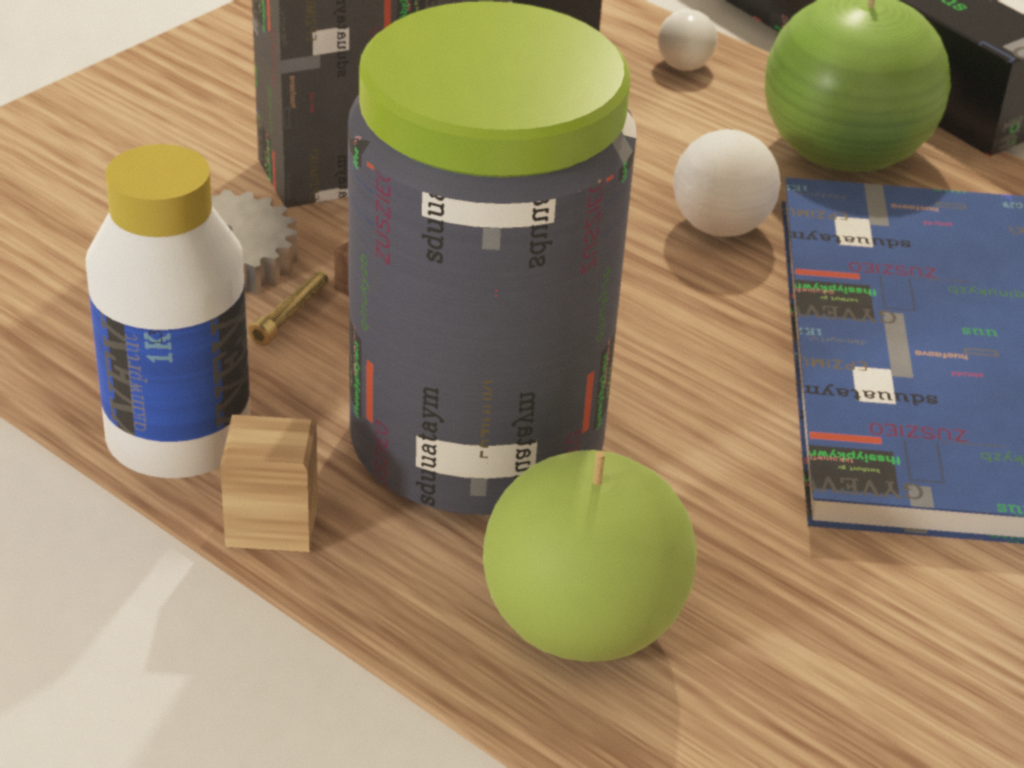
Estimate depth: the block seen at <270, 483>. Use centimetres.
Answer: 55.3 centimetres
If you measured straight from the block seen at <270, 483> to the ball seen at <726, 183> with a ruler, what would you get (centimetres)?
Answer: 22.5 centimetres
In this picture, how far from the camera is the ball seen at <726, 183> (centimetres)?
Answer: 68.8 centimetres
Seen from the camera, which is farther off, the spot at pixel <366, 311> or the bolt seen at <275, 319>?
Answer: the bolt seen at <275, 319>
